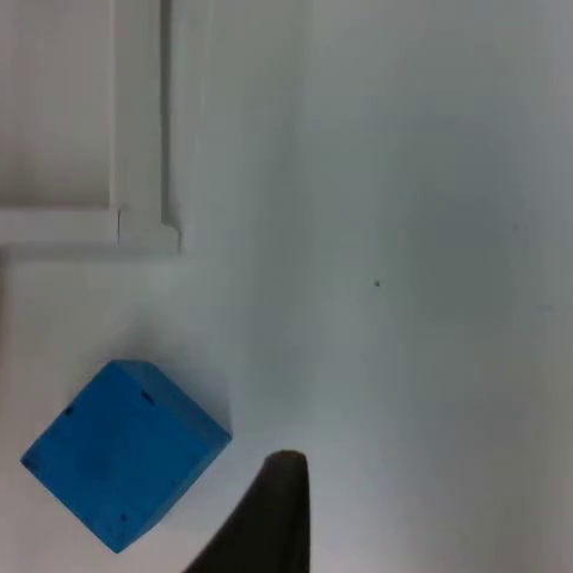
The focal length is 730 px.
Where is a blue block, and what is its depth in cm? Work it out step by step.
Location: (131, 442)
Opposite edges: (71, 509), (180, 390)
Apparent size = √((180 - 71)² + (509 - 390)²) = 161 px
Real size ≈ 6.0 cm
Depth = focal length × real size / apparent size = 730 × 6.0 / 161 = 27.2 cm
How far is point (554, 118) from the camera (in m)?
0.318
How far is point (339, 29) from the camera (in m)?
0.327
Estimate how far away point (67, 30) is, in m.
0.332
